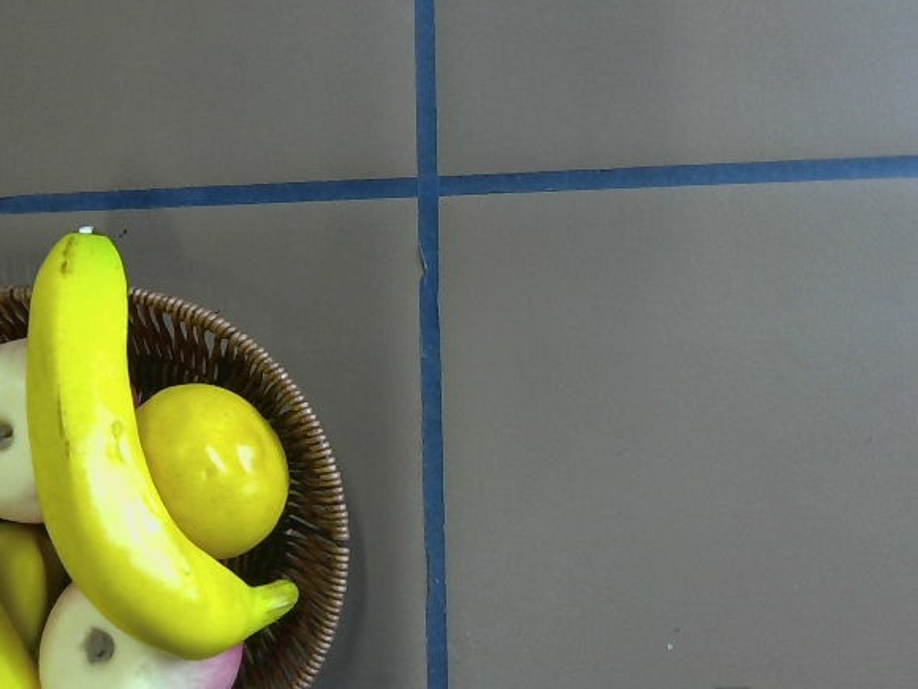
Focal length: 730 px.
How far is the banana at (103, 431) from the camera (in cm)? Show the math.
Real size ~ 15.6 cm
Opposite edges: (32, 298), (220, 652)
Size in the image = sqrt((220 - 32)**2 + (652 - 298)**2) = 401 px
Depth = focal length * real size / size in the image = 730 * 15.6 / 401 = 28.4 cm
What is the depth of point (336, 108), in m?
0.37
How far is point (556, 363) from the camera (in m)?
0.36
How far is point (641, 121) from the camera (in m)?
0.35
